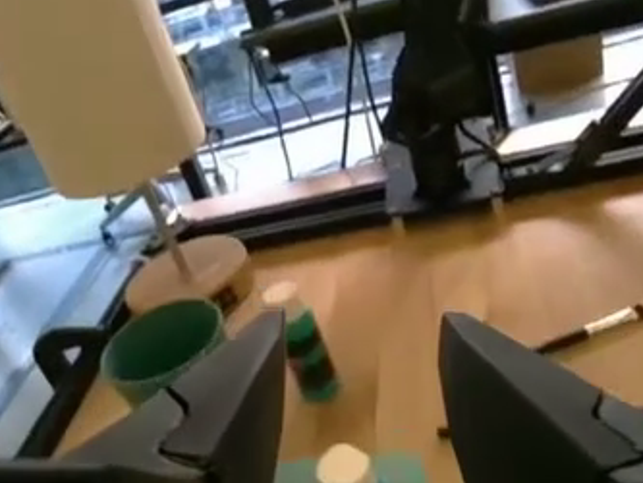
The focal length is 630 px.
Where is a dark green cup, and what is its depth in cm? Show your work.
Pixel: (167, 339)
Endpoints: (113, 382), (211, 303)
Size in pixels = sqrt((211 - 113)^2 + (382 - 303)^2) = 126 px
True size ≈ 8.3 cm
Depth = focal length * true size / size in pixels = 630 * 8.3 / 126 = 41.5 cm
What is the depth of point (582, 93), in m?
2.762
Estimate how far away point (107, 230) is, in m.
3.140
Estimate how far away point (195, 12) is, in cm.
329.4
